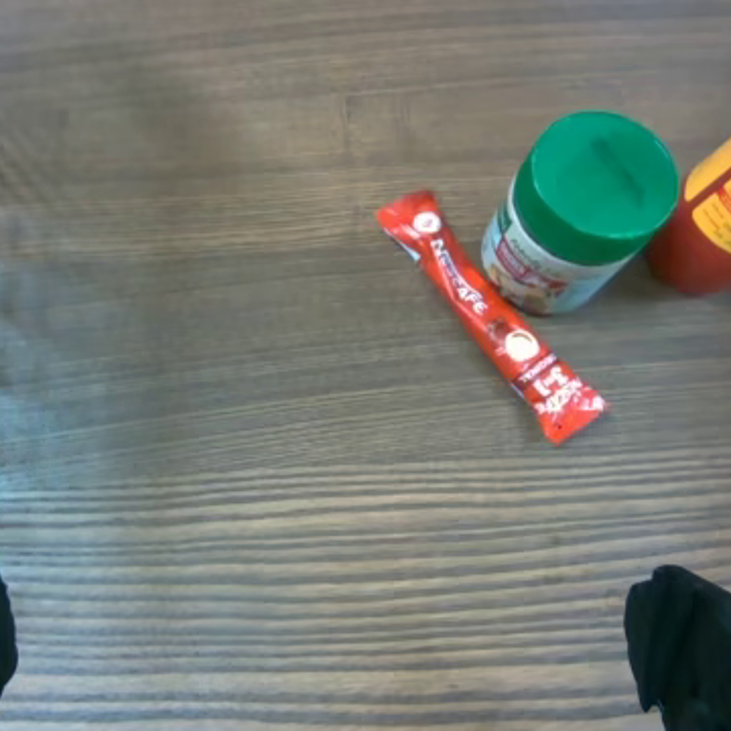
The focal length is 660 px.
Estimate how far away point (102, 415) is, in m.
0.328
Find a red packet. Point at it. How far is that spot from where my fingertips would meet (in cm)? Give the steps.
Where the fingertips would meet: pixel (323, 600), depth ~ 9.5 cm
Red packet: pixel (565, 403), depth ~ 32.4 cm
Forward = object depth - fingertip depth = 32.4 - 9.5 = 22.9 cm
Right of the fingertips ~ 11.7 cm
Down from the fingertips ~ -1.6 cm
Total distance = sqrt(forward**2 + right**2 + down**2) = sqrt(22.9**2 + 11.7**2 + (-1.6)**2) = 25.8 cm
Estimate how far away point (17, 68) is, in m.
0.394
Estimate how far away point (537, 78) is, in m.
0.403
